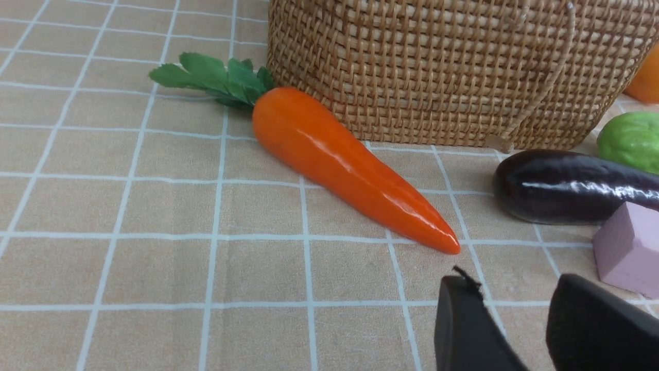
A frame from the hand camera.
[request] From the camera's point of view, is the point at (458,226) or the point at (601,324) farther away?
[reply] The point at (458,226)
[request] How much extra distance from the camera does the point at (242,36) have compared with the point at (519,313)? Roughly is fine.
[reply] 151 mm
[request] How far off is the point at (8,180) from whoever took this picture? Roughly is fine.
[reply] 246 mm
